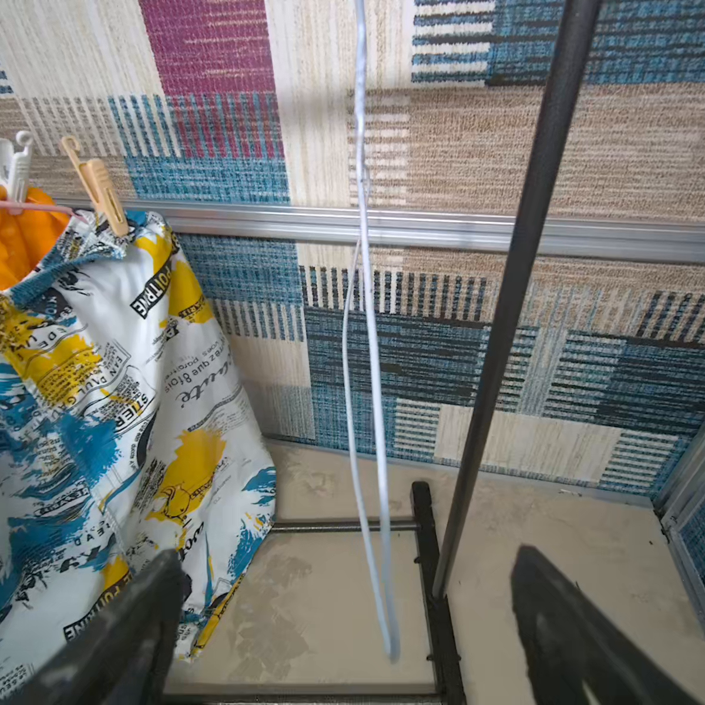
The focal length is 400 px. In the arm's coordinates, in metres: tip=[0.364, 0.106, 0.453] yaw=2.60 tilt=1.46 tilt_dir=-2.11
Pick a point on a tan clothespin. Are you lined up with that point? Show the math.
Tan clothespin: at (92, 172)
Going straight down, the gripper lands: below the image
Gap right in the image: about -0.209 m
Gap up in the image: about 0.289 m
Image right, in the arm's axes = (cos(yaw), sin(yaw)) = (cos(2.60), sin(2.60)) = (-0.857, 0.516)
Image up, in the arm's axes = (-sin(yaw), cos(yaw)) = (-0.516, -0.857)
Move = gap right * image right + gap up * image up = -0.209 * (-0.857, 0.516) + 0.289 * (-0.516, -0.857) = (0.030, -0.356) m
Target = tip + move = (0.364, 0.106) + (0.030, -0.356) = (0.394, -0.250) m
Length of the move = sqrt(0.030^2 + (-0.356)^2) = 0.357 m
Lined up (within 0.02 m)? 0.357 >= 0.02, so no
